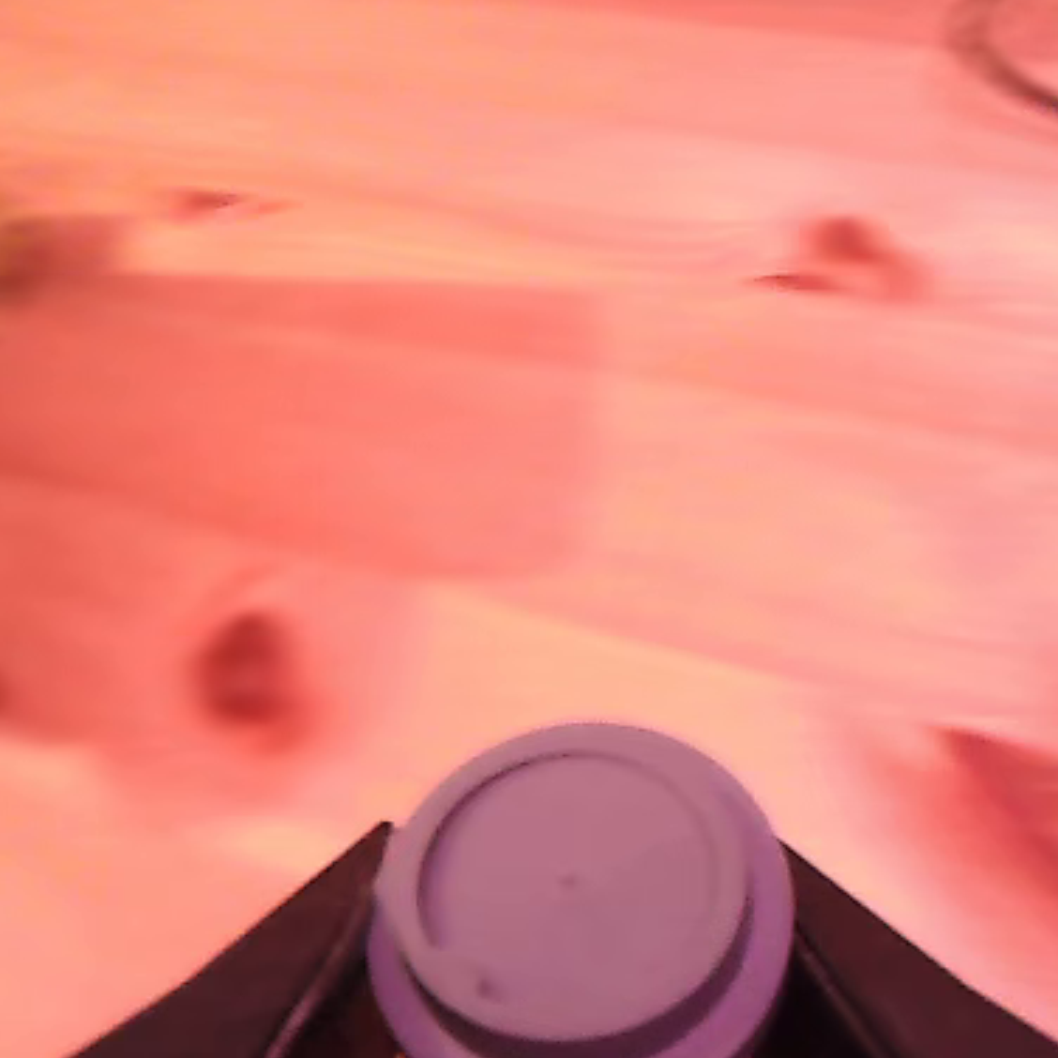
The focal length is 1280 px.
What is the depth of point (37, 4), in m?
0.380
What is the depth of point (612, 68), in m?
0.328
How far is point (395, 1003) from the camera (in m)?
0.102
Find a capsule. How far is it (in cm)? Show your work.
Position in the image: (583, 924)
Endpoints: (383, 853), (773, 1006)
Span in pixels = √((773 − 383)² + (1006 − 853)²) = 419 px
Physical span ≈ 3.4 cm
Distance = focal length × physical span / span in pixels = 1280 × 3.4 / 419 = 10.4 cm
